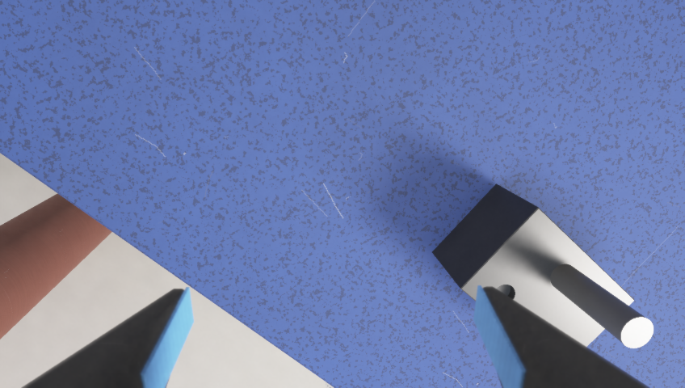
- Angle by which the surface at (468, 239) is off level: 90 degrees
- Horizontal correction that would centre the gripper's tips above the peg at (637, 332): 16.8 cm
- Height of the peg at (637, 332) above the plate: 6.3 cm
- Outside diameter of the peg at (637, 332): 1.6 cm
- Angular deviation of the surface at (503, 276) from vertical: 90 degrees
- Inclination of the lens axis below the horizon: 74 degrees
